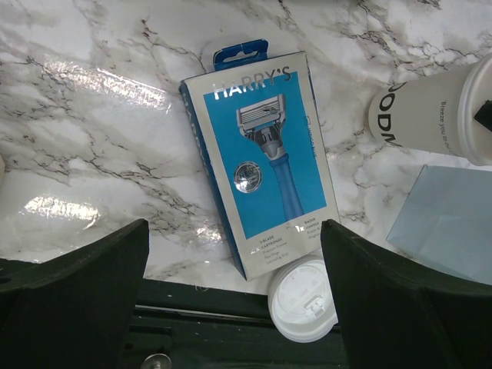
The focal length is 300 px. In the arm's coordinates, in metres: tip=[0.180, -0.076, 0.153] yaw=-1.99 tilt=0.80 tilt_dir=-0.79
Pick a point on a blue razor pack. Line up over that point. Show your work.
Blue razor pack: pixel (251, 108)
Where the gripper would land: (188, 187)
Gap right in the image ≈ 0.052 m
Gap up in the image ≈ 0.072 m
Image right, in the arm's axes = (cos(yaw), sin(yaw)) = (cos(-1.99), sin(-1.99)) = (-0.407, -0.913)
Image up, in the arm's axes = (-sin(yaw), cos(yaw)) = (0.913, -0.407)
Move = gap right · image right + gap up · image up = 0.052 · (-0.407, -0.913) + 0.072 · (0.913, -0.407) = (0.045, -0.077) m
Target = tip + move = (0.180, -0.076) + (0.045, -0.077) = (0.225, -0.153) m
Length of the move = √(0.045² + (-0.077)²) = 0.089 m
Lined up already (within 0.02 m)? 0.089 ≥ 0.02, so no
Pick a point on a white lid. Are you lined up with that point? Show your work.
White lid: pixel (301, 307)
Where the gripper would land: (188, 187)
Gap right in the image ≈ 0.119 m
Gap up in the image ≈ -0.139 m
Image right, in the arm's axes = (cos(yaw), sin(yaw)) = (cos(-1.99), sin(-1.99)) = (-0.407, -0.913)
Image up, in the arm's axes = (-sin(yaw), cos(yaw)) = (0.913, -0.407)
Move = gap right · image right + gap up · image up = 0.119 · (-0.407, -0.913) + (-0.139) · (0.913, -0.407) = (-0.175, -0.052) m
Target = tip + move = (0.180, -0.076) + (-0.175, -0.052) = (0.005, -0.128) m
Length of the move = √((-0.175)² + (-0.052)²) = 0.183 m
Lined up (within 0.02 m)? 0.183 ≥ 0.02, so no
